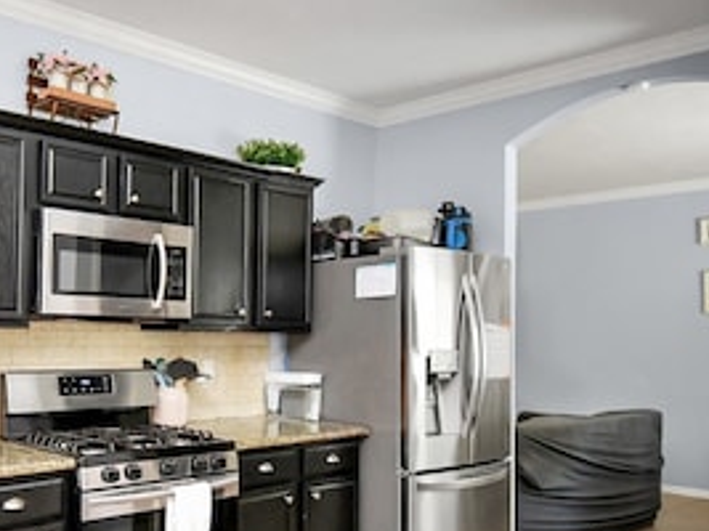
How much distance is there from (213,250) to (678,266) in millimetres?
5771

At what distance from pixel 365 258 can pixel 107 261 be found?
4.67 feet

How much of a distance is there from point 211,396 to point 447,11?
2130 millimetres

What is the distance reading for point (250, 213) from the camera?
3883mm

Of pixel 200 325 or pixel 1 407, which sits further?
pixel 200 325

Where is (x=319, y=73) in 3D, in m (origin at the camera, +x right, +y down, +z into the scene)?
(-0.23, -1.06, 4.53)

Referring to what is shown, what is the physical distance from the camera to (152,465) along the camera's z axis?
279 centimetres

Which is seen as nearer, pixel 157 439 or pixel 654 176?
pixel 157 439

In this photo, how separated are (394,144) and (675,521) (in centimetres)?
376

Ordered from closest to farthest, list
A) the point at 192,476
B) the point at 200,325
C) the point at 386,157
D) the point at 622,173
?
the point at 192,476
the point at 200,325
the point at 386,157
the point at 622,173

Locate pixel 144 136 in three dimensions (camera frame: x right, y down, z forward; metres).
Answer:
(-1.05, -0.64, 3.80)

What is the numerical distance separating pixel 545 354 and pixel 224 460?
6.36m

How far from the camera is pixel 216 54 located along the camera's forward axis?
13.5ft

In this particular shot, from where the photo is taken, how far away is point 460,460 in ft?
13.6

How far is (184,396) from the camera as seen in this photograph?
3503mm

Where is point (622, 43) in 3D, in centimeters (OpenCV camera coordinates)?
(124, -107, 441)

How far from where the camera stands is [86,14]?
3.48 metres

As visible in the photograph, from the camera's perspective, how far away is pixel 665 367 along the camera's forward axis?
26.8 ft

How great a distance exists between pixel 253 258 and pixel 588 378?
18.4 ft

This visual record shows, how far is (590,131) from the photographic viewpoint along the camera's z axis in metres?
6.26

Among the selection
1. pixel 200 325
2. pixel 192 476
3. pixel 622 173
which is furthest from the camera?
pixel 622 173

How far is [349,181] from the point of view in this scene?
5.09 m

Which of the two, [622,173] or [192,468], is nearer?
[192,468]
